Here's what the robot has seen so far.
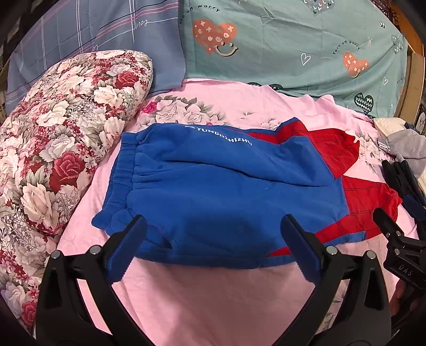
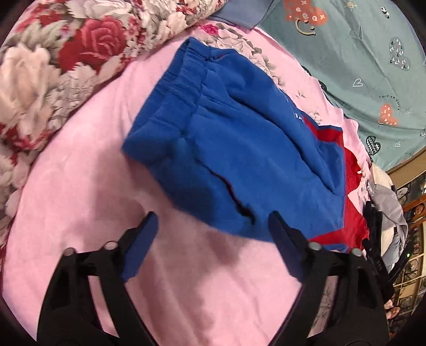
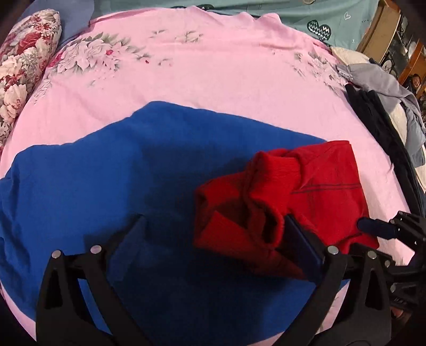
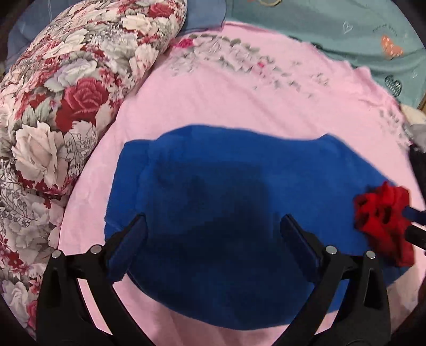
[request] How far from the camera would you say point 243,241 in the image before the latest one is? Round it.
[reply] approximately 3 inches
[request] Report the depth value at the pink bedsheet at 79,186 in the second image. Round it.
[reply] approximately 4 inches
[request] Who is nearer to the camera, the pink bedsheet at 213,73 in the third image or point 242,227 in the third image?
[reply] point 242,227 in the third image
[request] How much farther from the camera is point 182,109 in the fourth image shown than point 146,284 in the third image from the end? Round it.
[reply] 5 inches
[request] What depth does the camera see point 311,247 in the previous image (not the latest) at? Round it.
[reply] approximately 3 inches
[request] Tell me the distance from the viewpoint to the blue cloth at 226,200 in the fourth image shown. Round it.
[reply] approximately 5 inches
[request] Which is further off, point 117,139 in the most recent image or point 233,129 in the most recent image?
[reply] point 117,139 in the most recent image
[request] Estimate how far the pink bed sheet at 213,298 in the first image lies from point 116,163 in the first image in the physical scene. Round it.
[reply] approximately 10 inches
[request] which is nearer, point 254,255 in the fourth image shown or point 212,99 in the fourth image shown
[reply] point 254,255 in the fourth image shown
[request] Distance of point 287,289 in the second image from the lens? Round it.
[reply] approximately 6 inches
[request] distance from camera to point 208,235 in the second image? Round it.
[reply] approximately 6 inches
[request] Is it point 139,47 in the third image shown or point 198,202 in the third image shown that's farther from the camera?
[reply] point 139,47 in the third image shown
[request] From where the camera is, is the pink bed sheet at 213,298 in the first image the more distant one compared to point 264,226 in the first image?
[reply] no
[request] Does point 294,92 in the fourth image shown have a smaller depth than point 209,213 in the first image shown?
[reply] no
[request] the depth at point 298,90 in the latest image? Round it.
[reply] approximately 10 inches
